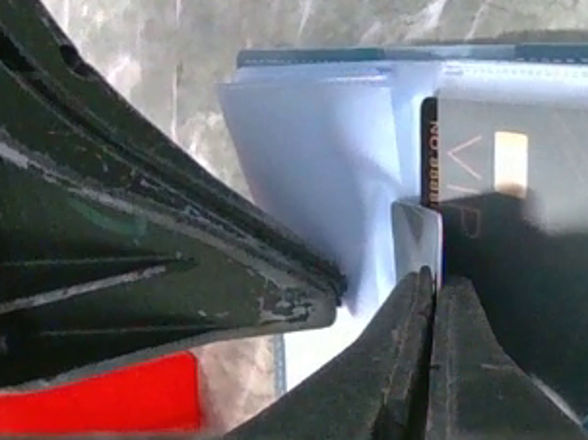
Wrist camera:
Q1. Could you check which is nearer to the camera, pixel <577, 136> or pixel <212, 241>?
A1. Pixel <577, 136>.

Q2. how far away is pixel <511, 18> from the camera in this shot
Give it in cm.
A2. Approximately 15.9 centimeters.

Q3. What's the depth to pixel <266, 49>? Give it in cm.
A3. Approximately 22.5 centimeters.

